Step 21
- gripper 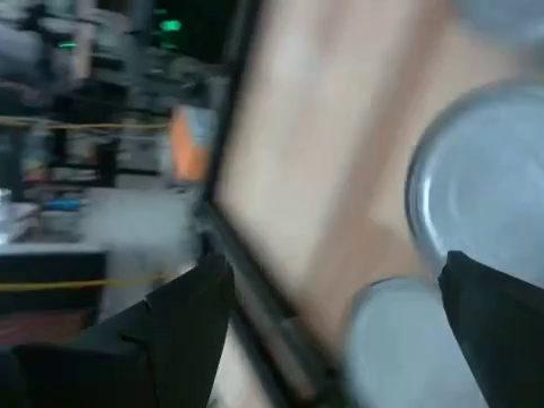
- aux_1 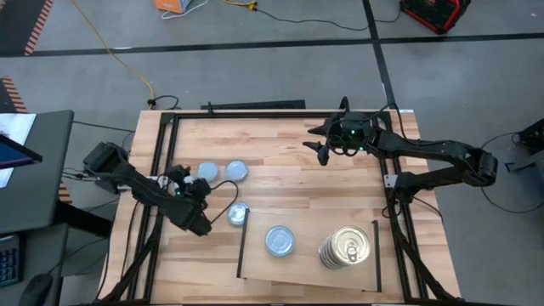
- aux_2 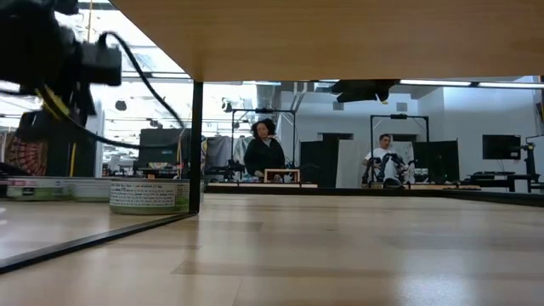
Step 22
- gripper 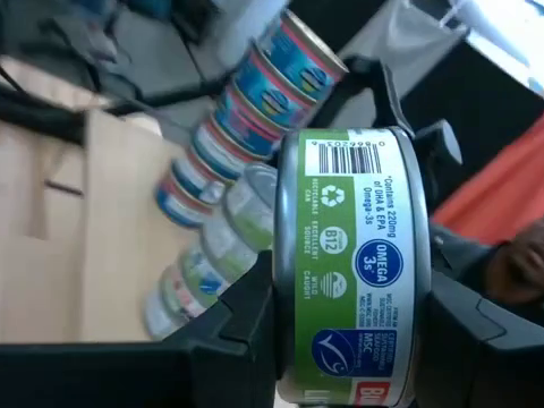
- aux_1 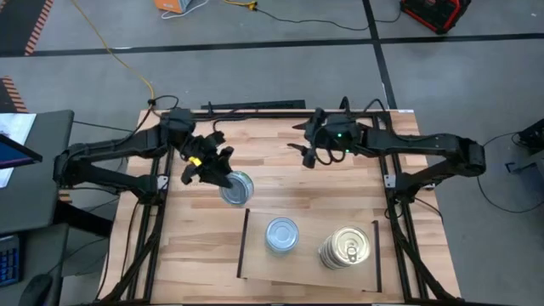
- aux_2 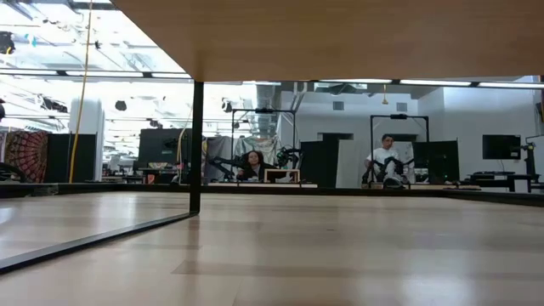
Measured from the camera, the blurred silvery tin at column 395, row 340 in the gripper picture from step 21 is 210 millimeters away.
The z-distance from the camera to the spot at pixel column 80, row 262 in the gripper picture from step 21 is 5054 millimeters.
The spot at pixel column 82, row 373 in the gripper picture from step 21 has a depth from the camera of 46 millimeters.
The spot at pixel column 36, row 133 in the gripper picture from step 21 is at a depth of 2654 millimeters.
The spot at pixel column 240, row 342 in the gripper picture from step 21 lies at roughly 328 millimeters from the camera.
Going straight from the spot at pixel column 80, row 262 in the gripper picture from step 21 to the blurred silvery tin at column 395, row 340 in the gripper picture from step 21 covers 5539 millimeters.
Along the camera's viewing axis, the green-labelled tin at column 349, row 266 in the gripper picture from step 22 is 78 millimeters out.
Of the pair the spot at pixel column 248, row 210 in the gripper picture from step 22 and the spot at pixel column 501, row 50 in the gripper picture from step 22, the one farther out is the spot at pixel column 501, row 50 in the gripper picture from step 22.
